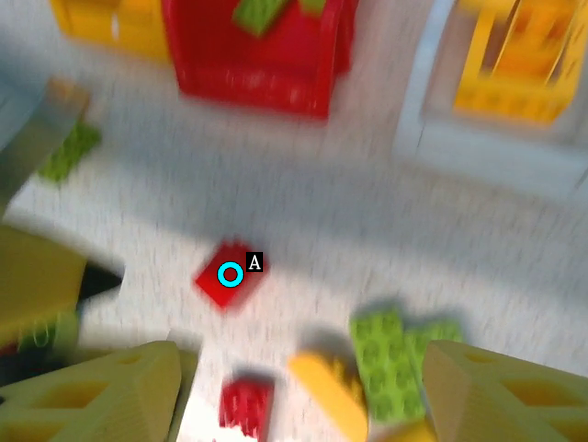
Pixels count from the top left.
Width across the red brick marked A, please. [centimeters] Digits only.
4.3
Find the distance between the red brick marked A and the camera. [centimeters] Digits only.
23.9
